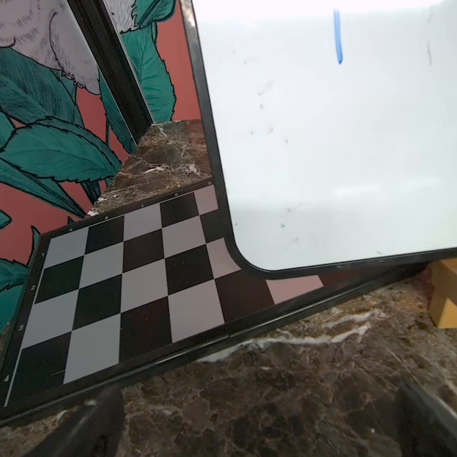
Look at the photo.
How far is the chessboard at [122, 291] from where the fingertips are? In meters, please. About 0.132 meters.
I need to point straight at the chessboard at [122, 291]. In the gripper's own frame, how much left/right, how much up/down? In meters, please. Left 0.090 meters, then down 0.027 meters.
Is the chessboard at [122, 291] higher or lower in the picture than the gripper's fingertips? Higher.
